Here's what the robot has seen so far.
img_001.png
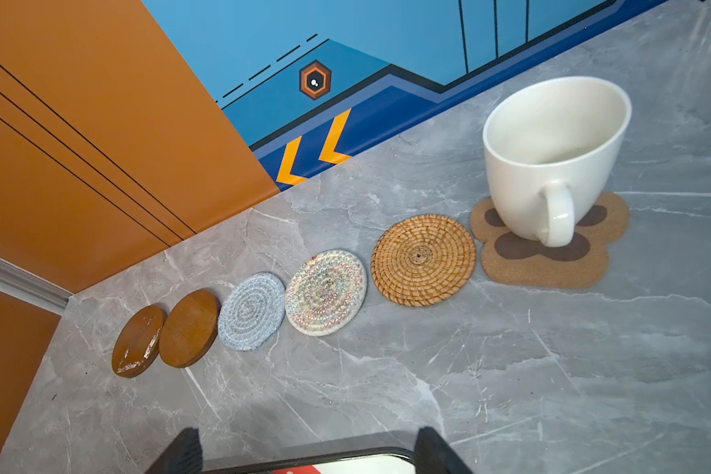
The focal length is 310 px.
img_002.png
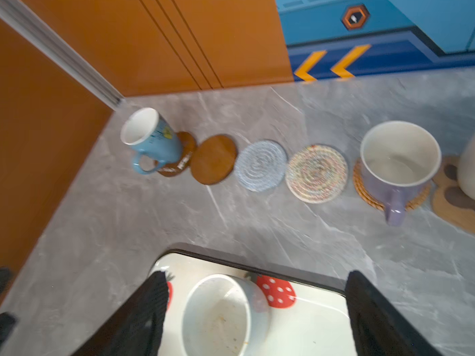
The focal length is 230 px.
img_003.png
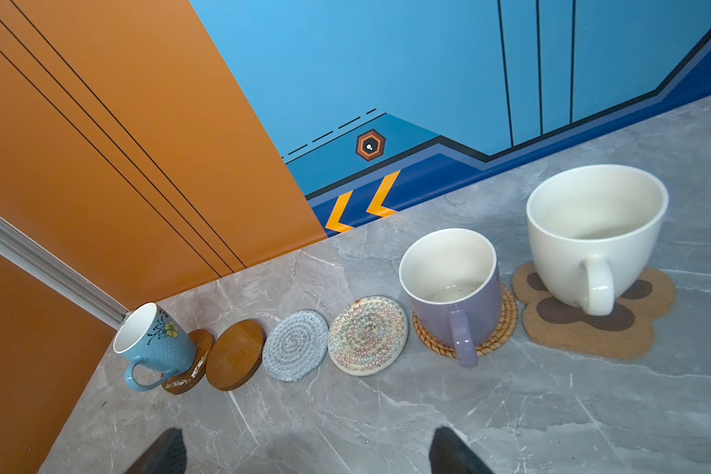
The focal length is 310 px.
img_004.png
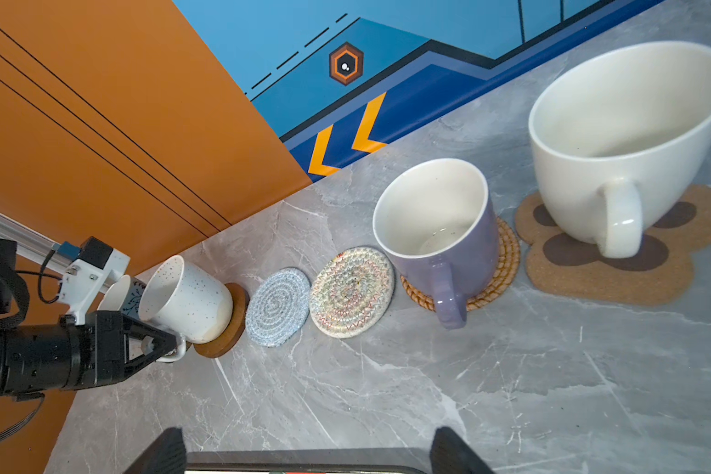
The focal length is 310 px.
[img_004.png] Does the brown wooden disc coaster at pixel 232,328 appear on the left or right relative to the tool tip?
Left.

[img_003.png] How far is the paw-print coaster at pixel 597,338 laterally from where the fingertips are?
Right by 25.3 cm.

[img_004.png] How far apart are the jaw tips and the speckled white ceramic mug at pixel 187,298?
31.8 cm.

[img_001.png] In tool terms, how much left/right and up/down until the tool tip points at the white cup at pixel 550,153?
Right by 21.0 cm; up by 5.0 cm.

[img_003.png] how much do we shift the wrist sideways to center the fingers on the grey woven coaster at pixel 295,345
Left by 1.9 cm.

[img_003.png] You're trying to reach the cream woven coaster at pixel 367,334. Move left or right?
Right.

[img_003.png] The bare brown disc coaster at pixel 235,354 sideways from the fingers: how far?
Left by 11.3 cm.

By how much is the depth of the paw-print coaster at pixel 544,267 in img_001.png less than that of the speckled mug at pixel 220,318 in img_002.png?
6.9 cm.

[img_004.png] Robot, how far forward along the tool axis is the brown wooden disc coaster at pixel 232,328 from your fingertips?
28.8 cm.

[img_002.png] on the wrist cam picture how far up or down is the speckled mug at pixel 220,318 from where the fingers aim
Down by 26.9 cm.

